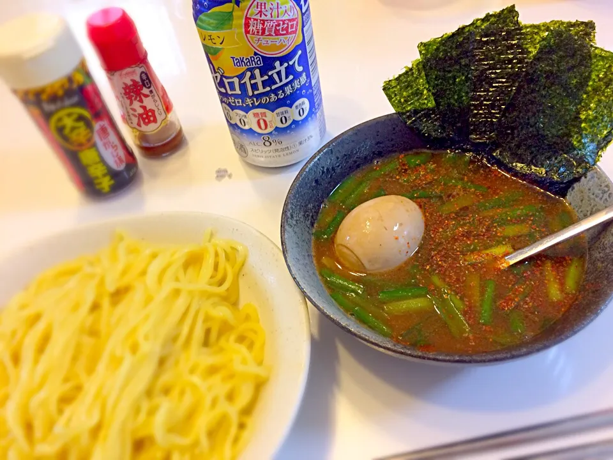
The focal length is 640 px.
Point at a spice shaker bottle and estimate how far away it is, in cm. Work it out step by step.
Location: (134, 83)
Edges: (101, 10), (167, 153)
Apparent size = √((167 - 101)² + (153 - 10)²) = 157 px
Real size ≈ 10.7 cm
Depth = focal length · real size / apparent size = 640 · 10.7 / 157 = 43.6 cm
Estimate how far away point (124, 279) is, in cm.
37.7
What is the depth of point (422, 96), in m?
0.41
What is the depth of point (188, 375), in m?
0.34
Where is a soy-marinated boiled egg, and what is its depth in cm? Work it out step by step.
Location: (379, 234)
Edges: (338, 257), (421, 211)
Apparent size = √((421 - 338)² + (257 - 211)²) = 95 px
Real size ≈ 5.4 cm
Depth = focal length · real size / apparent size = 640 · 5.4 / 95 = 36.4 cm
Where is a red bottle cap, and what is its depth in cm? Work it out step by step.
Location: (115, 39)
Edges: (99, 11), (131, 66)
Apparent size = √((131 - 99)² + (66 - 11)²) = 64 px
Real size ≈ 4.0 cm
Depth = focal length · real size / apparent size = 640 · 4.0 / 64 = 40.0 cm
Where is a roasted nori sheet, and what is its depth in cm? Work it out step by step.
Location: (547, 109)
Edges: (532, 173), (567, 31)
Apparent size = √((567 - 532)² + (173 - 31)²) = 146 px
Real size ≈ 8.8 cm
Depth = focal length · real size / apparent size = 640 · 8.8 / 146 = 38.6 cm
